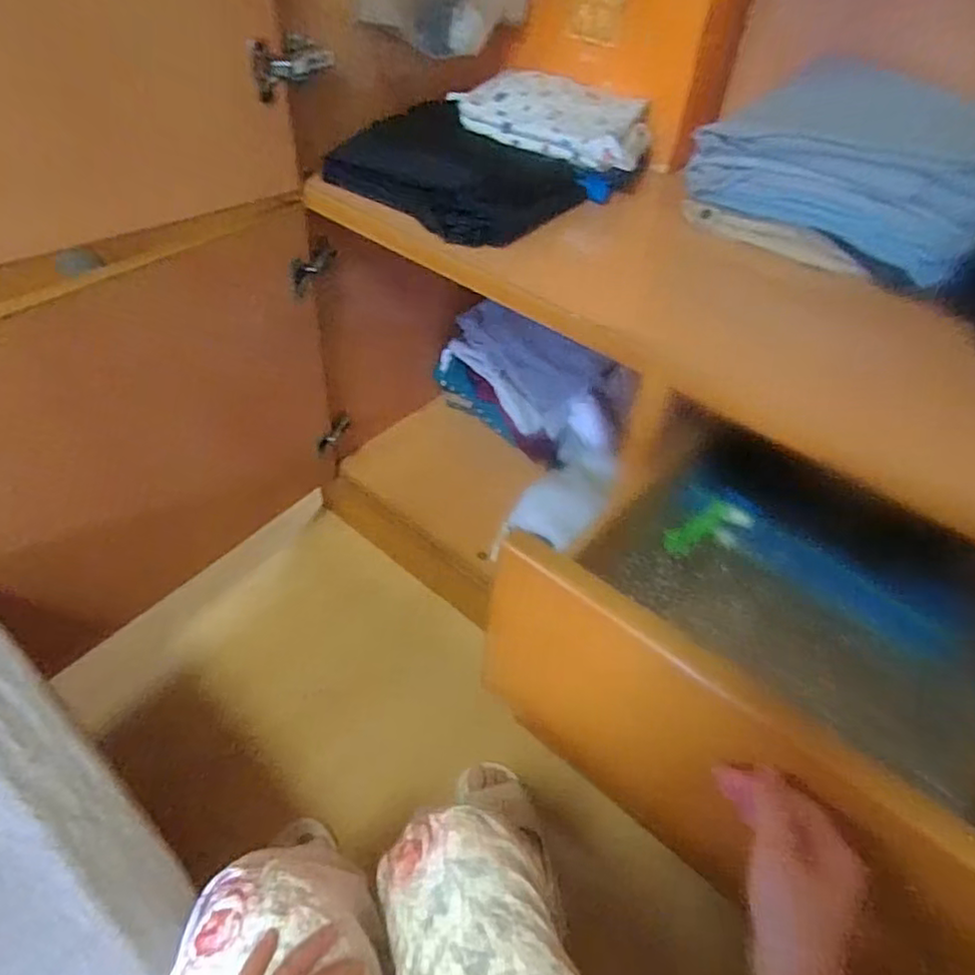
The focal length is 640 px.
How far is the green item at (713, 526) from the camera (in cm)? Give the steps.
Edge pixels: (663, 537), (754, 519)
Real size ≈ 11.1 cm
Size in pixels = √((754 − 663)² + (537 − 519)²) = 93 px
Distance = focal length × real size / size in pixels = 640 × 11.1 / 93 = 76.4 cm
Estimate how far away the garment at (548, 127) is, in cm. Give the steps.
Edge pixels: (448, 95), (647, 151)
Real size ≈ 28.3 cm
Size in pixels = √((647 − 448)² + (151 − 95)²) = 207 px
Distance = focal length × real size / size in pixels = 640 × 28.3 / 207 = 87.5 cm
